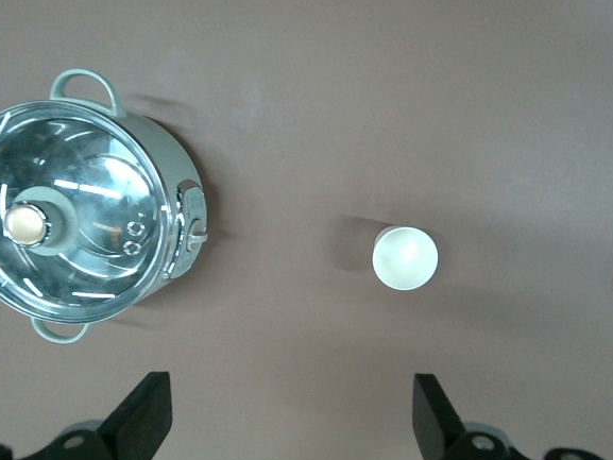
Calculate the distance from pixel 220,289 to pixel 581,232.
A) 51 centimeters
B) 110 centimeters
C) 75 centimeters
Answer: A
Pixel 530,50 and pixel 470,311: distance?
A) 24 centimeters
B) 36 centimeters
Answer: B
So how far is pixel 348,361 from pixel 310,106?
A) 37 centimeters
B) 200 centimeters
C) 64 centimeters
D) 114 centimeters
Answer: A
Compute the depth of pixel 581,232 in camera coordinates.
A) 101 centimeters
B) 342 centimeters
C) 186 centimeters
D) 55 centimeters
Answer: D
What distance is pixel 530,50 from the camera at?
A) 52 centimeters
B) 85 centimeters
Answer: A
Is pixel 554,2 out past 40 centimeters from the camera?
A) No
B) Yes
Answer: B
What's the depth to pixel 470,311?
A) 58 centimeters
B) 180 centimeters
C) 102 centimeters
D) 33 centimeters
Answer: A
